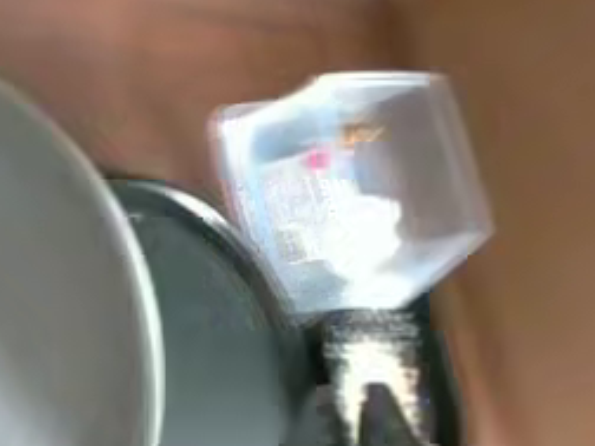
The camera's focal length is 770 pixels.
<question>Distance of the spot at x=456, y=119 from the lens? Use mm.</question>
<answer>1107 millimeters.</answer>
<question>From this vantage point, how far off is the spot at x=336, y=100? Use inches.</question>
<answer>26.0 inches.</answer>
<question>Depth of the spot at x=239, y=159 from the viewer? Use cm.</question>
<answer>62.2 centimeters.</answer>
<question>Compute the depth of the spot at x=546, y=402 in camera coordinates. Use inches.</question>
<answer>42.7 inches.</answer>
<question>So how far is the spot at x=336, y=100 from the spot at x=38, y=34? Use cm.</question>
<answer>26.3 centimeters.</answer>
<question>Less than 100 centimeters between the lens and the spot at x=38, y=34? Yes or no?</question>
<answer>Yes.</answer>
